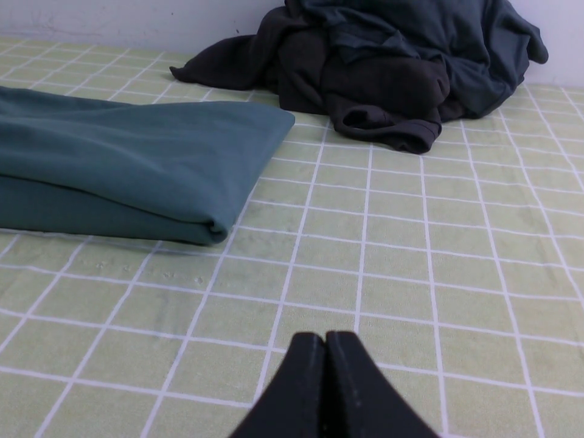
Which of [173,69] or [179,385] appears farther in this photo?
[173,69]

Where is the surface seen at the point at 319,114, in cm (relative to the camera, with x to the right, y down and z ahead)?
(3.1, -11.5, 60.8)

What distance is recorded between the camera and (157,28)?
0.78 m

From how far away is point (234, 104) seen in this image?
1.743 ft

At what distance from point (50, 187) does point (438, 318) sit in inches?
10.89

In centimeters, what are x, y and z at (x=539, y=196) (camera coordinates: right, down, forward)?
(21.7, -1.9, 48.0)

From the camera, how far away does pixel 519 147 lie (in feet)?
1.85

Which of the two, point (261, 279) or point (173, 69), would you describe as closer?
point (261, 279)

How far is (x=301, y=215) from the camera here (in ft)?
1.41

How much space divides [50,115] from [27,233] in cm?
18.0

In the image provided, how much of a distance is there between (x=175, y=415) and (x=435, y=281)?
19.1 centimetres

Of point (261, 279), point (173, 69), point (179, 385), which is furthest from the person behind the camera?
point (173, 69)

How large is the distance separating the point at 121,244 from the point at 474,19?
42.4 cm

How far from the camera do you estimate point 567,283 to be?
14.80 inches

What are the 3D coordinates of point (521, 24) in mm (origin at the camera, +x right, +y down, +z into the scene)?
(258, -218, 620)

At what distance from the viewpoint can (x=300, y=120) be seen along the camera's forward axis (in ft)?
1.93

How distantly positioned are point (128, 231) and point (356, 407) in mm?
327

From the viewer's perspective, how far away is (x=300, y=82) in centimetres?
60.4

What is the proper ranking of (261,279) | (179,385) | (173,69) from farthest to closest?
(173,69), (261,279), (179,385)

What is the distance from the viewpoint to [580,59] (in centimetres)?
72.5

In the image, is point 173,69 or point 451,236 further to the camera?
point 173,69

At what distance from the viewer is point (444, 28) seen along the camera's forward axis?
1.881 feet

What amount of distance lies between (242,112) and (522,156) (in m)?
0.28
